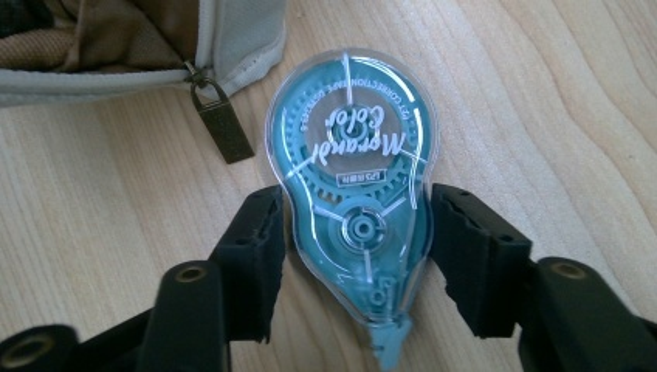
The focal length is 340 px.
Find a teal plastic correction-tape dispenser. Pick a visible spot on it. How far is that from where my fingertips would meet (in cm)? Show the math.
Where the fingertips would meet: pixel (354, 205), depth ≈ 11.2 cm
Teal plastic correction-tape dispenser: pixel (352, 124), depth ≈ 8.5 cm
Ahead = object depth - fingertip depth = 8.5 - 11.2 = -2.7 cm
Right of the fingertips ≈ -0.3 cm
Down from the fingertips ≈ -2.2 cm
Distance = √(ahead² + right² + down²) = √((-2.7)² + (-0.3)² + (-2.2)²) = 3.5 cm
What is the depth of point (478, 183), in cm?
11.0
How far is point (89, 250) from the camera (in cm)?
10.9
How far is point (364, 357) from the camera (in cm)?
10.5
